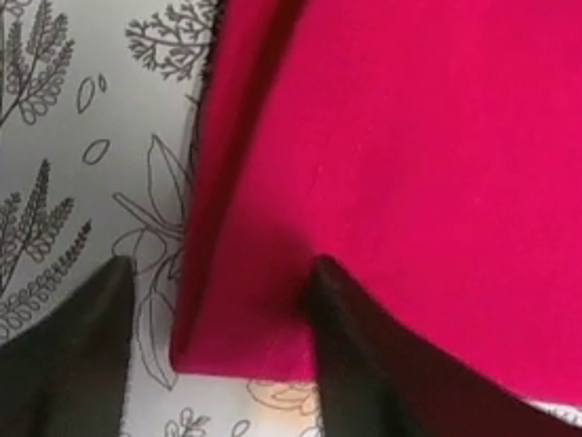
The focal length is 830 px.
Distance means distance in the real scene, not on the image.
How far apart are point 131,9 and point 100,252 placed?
0.044 meters

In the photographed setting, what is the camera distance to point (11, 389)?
3.38 inches

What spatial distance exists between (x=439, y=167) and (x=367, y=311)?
0.167 ft

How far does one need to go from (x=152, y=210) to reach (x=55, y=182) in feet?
0.060

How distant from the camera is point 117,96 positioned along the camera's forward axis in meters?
0.142

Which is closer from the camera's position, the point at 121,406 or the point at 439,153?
the point at 121,406

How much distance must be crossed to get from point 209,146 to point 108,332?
0.142 ft

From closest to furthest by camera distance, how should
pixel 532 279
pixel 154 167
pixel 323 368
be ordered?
pixel 323 368 < pixel 154 167 < pixel 532 279

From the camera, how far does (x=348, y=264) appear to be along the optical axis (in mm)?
159

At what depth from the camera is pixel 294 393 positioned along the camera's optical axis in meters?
0.173

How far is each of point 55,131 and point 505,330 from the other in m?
0.098

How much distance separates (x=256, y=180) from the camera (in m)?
0.146

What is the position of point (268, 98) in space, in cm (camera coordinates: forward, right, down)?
(14.2, -0.4, -2.1)

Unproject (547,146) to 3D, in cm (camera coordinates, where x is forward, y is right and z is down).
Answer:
(16.5, 5.0, -1.4)

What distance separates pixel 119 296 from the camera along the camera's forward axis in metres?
0.127

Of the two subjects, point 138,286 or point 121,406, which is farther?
point 138,286

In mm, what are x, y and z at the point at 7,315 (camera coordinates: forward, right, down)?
(147, -51, 17)

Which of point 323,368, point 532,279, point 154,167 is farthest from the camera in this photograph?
point 532,279

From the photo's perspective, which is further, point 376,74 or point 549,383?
point 549,383

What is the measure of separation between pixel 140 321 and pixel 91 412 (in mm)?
55

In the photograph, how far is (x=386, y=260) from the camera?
0.529 feet

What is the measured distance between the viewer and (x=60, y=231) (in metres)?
0.146

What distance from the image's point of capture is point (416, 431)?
0.075m
